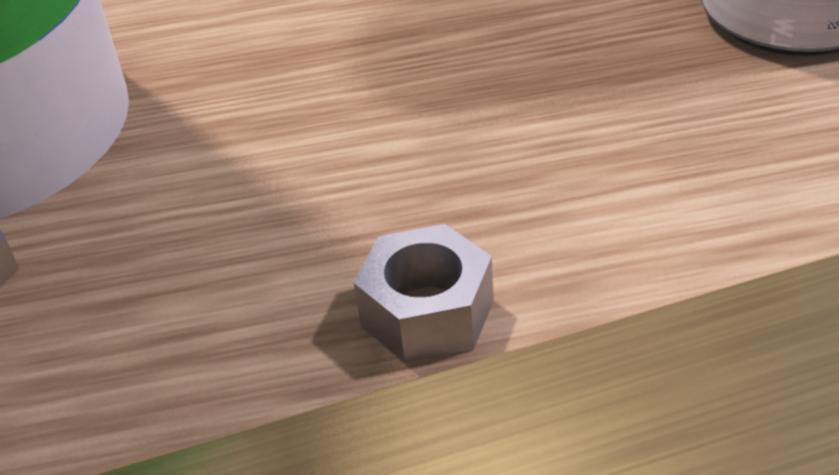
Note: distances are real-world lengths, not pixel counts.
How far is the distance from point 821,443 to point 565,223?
0.09 metres

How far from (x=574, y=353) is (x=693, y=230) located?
0.189 ft

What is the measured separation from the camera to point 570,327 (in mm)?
241

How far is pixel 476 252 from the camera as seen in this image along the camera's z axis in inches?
9.48

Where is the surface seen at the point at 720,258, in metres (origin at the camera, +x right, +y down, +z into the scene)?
(0.067, 0.005, 0.253)

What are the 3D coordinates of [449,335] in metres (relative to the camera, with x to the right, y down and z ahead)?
(0.006, 0.020, 0.234)

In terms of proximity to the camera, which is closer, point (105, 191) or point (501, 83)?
point (105, 191)

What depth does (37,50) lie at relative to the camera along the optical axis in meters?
0.27

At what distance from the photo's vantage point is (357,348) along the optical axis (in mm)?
242

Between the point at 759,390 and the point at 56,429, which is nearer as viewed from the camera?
the point at 759,390

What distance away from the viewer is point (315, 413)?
214mm

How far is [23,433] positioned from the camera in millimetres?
232

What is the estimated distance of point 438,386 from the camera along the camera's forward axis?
217 millimetres

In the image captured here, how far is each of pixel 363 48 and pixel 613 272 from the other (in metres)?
0.11

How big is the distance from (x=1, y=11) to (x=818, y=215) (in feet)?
0.63

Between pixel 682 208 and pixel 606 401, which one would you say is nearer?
pixel 606 401

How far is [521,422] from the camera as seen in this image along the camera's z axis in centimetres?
20.9

